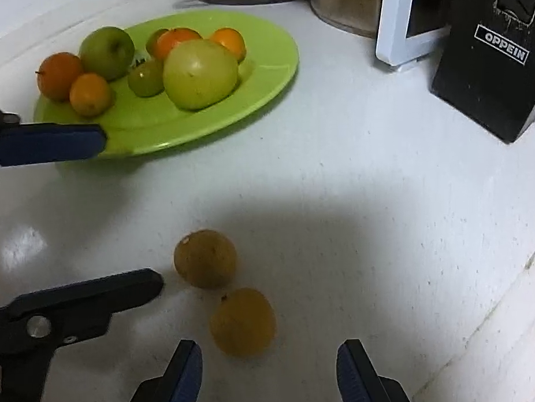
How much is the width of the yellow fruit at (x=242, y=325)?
Approximately 2.6 cm.

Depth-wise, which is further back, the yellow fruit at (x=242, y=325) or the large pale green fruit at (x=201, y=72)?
The large pale green fruit.

